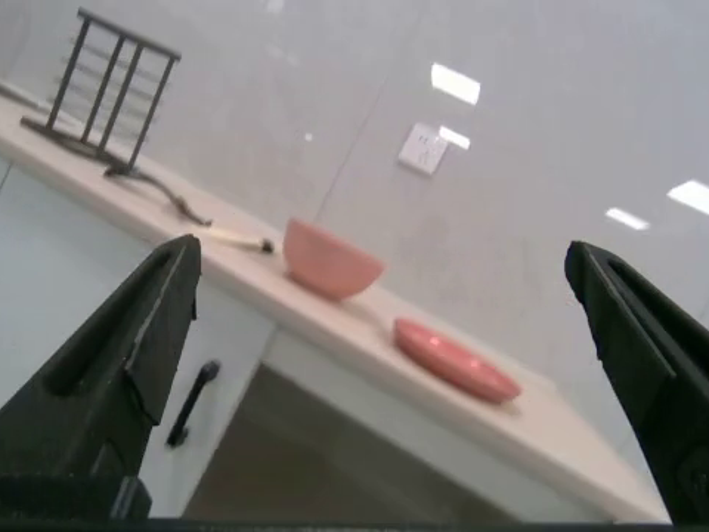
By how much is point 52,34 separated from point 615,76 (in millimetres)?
1373

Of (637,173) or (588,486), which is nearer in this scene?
(588,486)

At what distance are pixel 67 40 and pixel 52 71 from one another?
0.294ft

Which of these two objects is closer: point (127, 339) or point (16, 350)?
point (127, 339)

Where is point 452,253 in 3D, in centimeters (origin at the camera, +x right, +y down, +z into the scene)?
(21.0, -2.8, 104.5)

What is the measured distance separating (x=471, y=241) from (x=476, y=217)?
0.05 metres

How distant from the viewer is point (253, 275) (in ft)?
1.82

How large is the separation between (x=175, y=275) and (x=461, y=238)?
0.97 metres

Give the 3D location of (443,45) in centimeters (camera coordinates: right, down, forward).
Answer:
(19.3, -48.1, 104.9)

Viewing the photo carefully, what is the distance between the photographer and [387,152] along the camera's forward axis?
42.27 inches

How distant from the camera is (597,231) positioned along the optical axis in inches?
38.92

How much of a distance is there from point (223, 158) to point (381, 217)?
0.41 meters

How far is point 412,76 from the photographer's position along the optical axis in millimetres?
1063

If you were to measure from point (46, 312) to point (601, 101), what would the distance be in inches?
41.06

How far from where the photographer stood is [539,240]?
1010 millimetres

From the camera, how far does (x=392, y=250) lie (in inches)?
42.12

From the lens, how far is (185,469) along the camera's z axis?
540mm

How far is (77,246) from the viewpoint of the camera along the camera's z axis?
1.838ft

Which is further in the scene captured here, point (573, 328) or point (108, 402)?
point (573, 328)

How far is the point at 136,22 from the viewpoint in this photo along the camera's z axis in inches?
47.24

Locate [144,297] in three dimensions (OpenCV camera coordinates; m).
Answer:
(-0.044, 0.007, 0.101)

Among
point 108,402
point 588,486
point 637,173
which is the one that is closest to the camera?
point 108,402

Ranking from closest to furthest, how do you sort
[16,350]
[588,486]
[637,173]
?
1. [588,486]
2. [16,350]
3. [637,173]
